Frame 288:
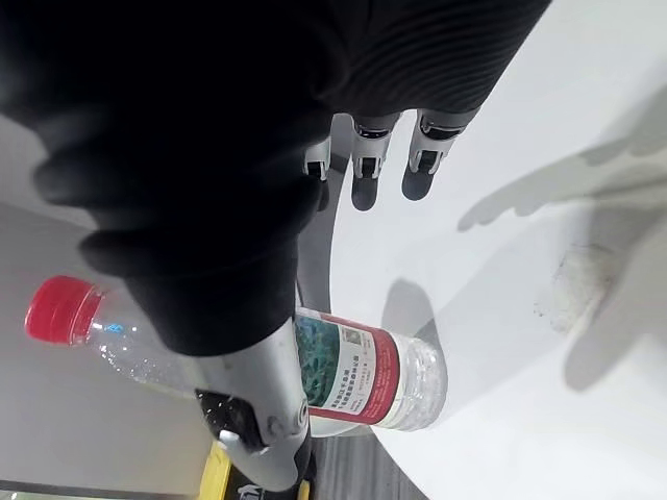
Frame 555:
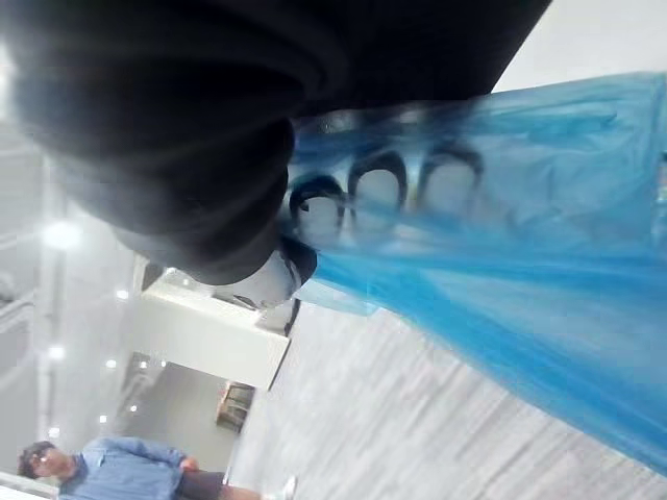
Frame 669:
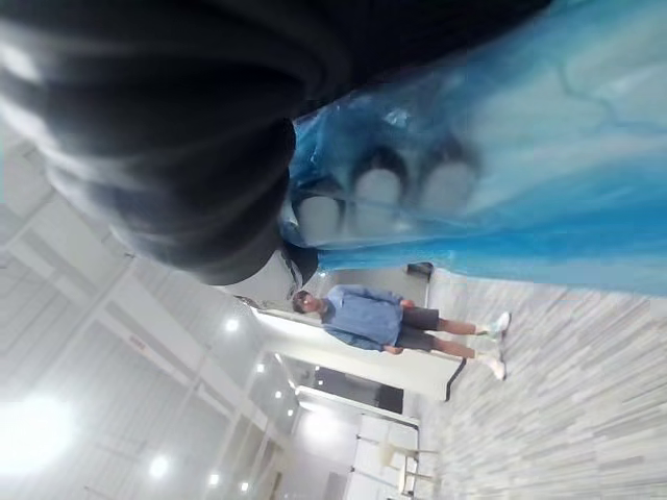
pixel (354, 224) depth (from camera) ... 3.6 in
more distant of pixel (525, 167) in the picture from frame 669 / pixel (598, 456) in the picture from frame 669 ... pixel (598, 456) in the picture from frame 669
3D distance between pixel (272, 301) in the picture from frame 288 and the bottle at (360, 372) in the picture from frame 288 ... 5.2 in
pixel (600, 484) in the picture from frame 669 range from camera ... 44.9 in
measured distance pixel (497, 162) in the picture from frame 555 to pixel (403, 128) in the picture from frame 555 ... 1.5 in
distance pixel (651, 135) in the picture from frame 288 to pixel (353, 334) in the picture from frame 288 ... 6.4 in
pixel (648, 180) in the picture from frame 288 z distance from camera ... 4.8 in
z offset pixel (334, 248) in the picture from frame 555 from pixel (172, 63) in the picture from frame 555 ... 2.2 in
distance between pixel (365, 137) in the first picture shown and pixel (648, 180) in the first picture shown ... 4.4 in
